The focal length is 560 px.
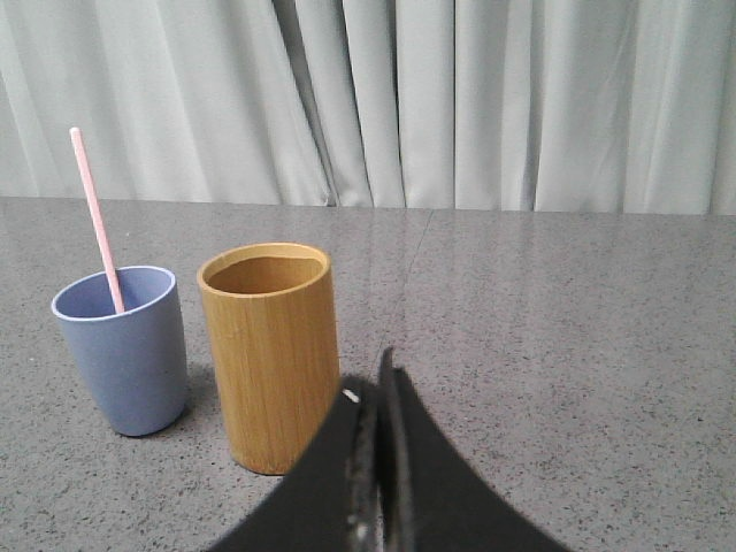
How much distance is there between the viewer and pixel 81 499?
35.9 centimetres

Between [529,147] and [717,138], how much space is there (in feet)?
0.717

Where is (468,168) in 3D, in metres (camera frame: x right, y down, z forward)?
(0.143, -0.129, 0.778)

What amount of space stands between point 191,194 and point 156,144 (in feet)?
0.300

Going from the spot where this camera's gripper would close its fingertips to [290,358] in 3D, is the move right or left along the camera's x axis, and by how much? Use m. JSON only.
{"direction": "left", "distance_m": 0.047}

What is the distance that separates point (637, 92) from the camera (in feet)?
2.326

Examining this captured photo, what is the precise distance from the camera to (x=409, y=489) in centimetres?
7.3

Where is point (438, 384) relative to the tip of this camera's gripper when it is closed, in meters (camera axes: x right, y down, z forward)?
(0.055, 0.064, 0.328)

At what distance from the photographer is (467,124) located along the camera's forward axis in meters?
0.751

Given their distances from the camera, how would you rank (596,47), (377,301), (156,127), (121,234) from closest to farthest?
(377,301) < (596,47) < (121,234) < (156,127)

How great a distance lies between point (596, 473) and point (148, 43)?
797 millimetres

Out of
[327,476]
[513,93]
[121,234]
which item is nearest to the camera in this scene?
[327,476]

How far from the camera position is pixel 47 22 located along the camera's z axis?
2.699 feet

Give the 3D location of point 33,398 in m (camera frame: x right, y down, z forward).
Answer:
(-0.265, 0.109, 0.458)

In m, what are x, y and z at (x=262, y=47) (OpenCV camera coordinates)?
(-0.140, -0.296, 0.785)

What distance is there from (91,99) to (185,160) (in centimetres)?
16.4

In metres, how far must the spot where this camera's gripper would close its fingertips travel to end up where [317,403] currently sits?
0.249

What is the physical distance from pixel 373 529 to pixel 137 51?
35.14 inches

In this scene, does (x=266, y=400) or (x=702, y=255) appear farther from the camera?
(x=702, y=255)

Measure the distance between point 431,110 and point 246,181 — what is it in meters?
0.304

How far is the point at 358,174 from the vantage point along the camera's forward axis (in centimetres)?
81.8

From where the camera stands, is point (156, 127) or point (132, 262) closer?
point (132, 262)

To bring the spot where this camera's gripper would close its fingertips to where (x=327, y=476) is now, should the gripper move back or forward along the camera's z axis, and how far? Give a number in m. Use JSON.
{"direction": "back", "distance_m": 0.039}

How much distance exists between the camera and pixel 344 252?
0.688 meters

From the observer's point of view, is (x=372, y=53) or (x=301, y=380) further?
(x=372, y=53)

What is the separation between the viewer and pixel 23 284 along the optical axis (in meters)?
0.657

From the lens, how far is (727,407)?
40.2 cm
